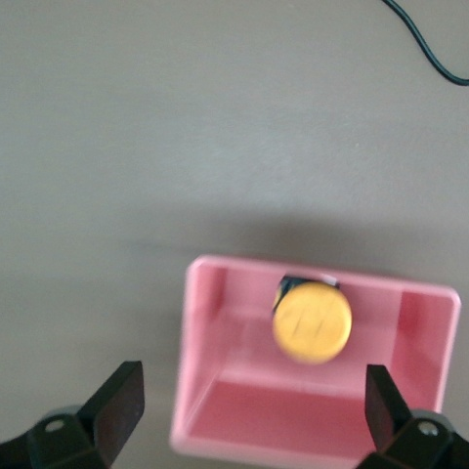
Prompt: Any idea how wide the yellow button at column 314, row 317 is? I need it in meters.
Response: roughly 0.040 meters

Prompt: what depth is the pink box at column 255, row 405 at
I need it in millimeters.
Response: roughly 261 millimeters

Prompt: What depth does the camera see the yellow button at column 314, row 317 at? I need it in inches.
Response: roughly 7.8 inches

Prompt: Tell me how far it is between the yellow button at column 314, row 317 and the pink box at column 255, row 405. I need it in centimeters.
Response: roughly 10.5 centimeters

